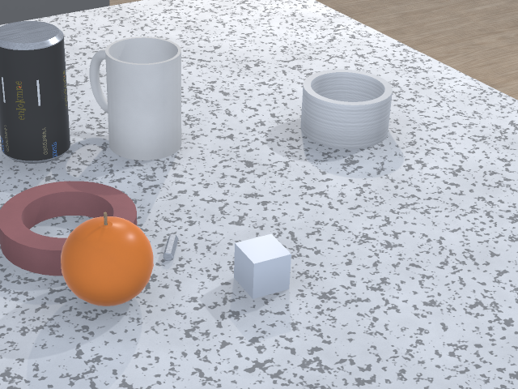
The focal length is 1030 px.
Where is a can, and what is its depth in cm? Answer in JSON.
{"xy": [33, 92], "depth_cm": 94.9}
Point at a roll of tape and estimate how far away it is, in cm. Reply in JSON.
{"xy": [52, 206], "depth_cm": 89.7}
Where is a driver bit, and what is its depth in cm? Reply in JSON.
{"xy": [170, 247], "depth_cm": 85.3}
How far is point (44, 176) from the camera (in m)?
0.967
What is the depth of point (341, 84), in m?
1.095
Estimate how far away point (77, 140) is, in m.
1.034
